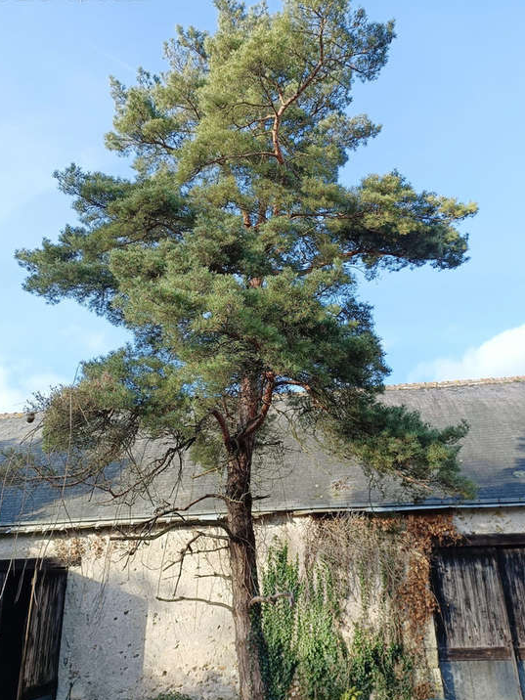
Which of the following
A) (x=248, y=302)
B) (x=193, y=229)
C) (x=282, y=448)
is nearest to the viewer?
(x=248, y=302)

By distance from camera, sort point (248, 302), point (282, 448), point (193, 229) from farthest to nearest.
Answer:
point (282, 448) → point (193, 229) → point (248, 302)

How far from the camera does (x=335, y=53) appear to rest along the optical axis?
648cm

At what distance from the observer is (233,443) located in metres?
6.63

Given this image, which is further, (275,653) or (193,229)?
(275,653)

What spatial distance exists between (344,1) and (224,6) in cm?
325

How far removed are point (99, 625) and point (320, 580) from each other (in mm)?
3607

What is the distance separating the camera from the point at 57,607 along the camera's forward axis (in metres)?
8.92

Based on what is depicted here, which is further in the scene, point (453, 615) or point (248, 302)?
point (453, 615)

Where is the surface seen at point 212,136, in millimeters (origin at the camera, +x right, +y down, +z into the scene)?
(-588, -2522, 6478)

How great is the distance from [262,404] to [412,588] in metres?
3.94

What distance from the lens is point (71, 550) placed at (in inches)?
361

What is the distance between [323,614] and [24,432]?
8.26 meters

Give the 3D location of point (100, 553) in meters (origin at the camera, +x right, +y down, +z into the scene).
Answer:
(-2.68, 3.36, 9.07)

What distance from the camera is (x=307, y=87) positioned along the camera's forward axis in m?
6.97

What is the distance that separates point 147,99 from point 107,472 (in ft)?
22.6

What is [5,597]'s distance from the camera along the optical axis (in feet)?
29.2

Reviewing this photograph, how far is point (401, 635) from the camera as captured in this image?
8.15 m

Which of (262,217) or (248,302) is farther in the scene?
(262,217)

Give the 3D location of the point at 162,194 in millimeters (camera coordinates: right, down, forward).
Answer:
(-1187, -1857, 6543)

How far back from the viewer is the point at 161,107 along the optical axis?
7.96 m

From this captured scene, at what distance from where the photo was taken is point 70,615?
29.4ft

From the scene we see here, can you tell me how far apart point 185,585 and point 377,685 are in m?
3.26
